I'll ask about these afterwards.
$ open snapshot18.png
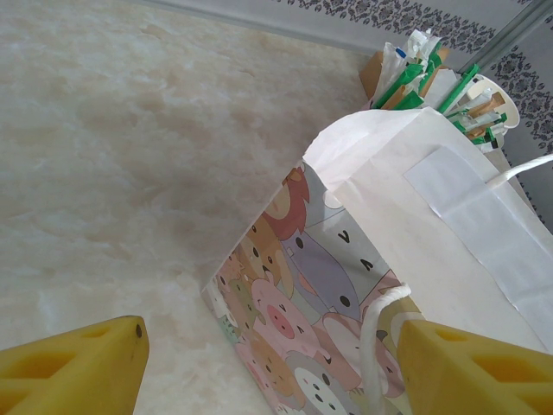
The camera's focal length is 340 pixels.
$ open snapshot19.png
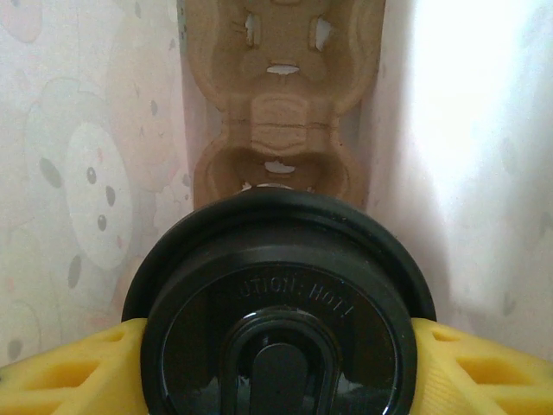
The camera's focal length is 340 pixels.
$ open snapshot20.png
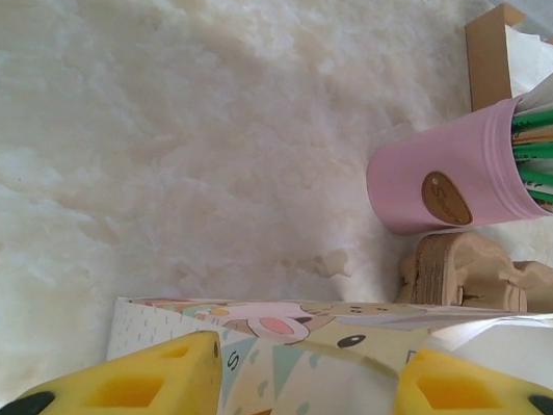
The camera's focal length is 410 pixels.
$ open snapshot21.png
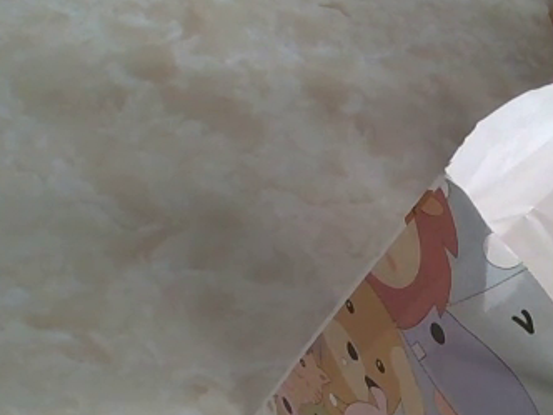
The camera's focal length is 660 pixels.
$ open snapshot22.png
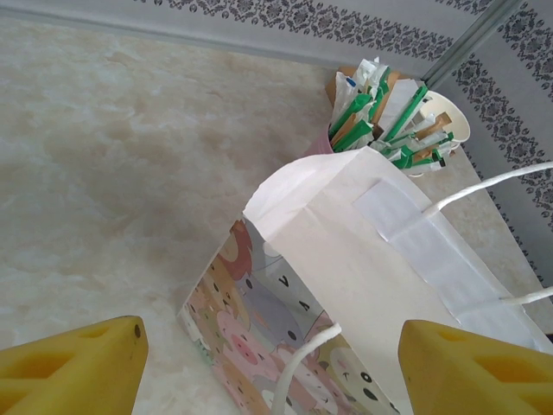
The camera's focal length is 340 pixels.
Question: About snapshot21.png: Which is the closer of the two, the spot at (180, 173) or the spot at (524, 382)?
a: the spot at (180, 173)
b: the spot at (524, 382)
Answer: b

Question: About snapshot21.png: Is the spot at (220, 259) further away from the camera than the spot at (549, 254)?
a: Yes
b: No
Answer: a

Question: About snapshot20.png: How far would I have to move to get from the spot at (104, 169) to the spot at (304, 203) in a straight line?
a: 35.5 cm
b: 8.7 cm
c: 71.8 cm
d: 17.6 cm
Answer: d

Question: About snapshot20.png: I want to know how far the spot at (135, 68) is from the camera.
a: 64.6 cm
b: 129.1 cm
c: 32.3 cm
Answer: c

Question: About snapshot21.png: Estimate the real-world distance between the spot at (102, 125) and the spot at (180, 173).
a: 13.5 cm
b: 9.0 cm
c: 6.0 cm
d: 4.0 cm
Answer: c

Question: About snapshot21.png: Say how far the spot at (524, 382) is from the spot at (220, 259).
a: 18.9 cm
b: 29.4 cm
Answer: b

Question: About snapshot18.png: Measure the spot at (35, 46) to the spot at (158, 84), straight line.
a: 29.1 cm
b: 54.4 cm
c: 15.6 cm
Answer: c

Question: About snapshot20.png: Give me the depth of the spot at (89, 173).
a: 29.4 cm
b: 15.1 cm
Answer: a

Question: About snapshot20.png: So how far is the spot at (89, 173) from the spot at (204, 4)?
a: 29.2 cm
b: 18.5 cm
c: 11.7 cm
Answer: b

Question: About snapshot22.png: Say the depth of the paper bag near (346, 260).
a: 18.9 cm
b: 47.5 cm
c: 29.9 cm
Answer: c

